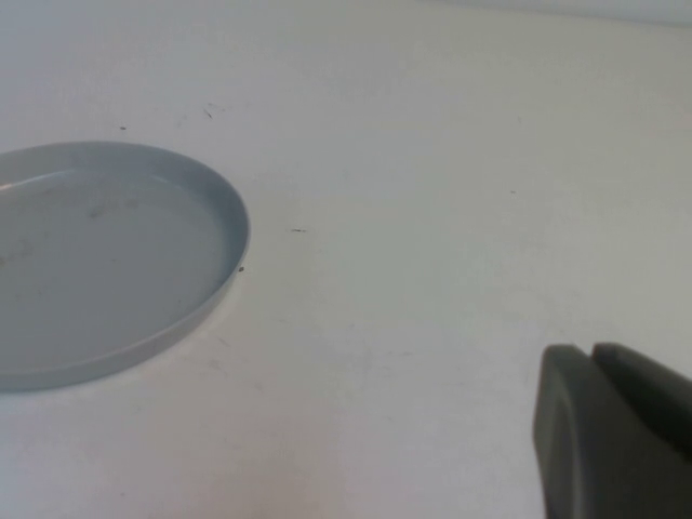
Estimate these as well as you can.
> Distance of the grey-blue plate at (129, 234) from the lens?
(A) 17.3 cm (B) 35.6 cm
B
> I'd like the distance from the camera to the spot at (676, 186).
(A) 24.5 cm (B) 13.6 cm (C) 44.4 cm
C
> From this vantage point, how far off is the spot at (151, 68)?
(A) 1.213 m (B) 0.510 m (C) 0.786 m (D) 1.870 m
B
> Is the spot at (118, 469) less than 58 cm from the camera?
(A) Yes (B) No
A
